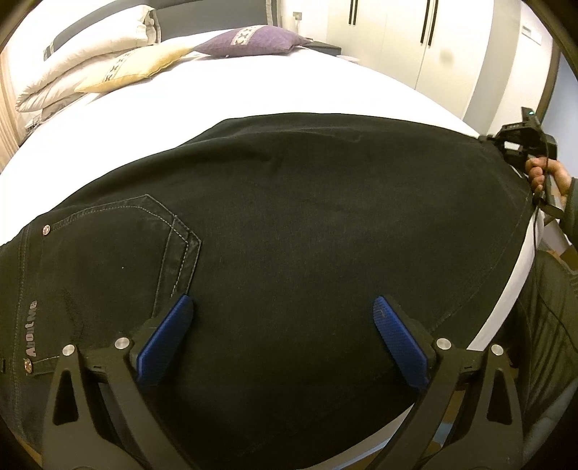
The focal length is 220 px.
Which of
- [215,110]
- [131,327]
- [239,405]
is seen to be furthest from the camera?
[215,110]

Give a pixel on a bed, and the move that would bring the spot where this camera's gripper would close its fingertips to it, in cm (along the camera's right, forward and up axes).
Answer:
(271,86), offset (-2.4, 24.7, 32.9)

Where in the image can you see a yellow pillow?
(133,65)

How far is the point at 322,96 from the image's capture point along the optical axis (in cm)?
35.3

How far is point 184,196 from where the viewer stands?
16.5cm

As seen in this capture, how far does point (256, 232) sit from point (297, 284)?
0.044m

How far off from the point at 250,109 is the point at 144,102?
0.290 metres

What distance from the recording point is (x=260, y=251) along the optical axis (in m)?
0.141

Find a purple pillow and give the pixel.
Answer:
[253, 40]

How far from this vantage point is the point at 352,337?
0.113 m

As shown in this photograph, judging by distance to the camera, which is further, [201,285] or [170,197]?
[170,197]

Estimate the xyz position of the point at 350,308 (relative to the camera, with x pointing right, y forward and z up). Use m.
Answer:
(0.039, 0.122, -0.043)

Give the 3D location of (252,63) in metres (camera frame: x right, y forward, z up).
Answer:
(-0.097, 0.541, 0.528)

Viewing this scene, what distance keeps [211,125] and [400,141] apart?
243mm

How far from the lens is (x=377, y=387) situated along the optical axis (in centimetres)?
9.4

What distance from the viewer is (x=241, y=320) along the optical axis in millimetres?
118

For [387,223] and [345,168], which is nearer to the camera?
[387,223]

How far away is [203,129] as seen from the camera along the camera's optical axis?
265 mm

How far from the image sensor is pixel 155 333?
3.00 inches

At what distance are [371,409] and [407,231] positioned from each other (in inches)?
4.87
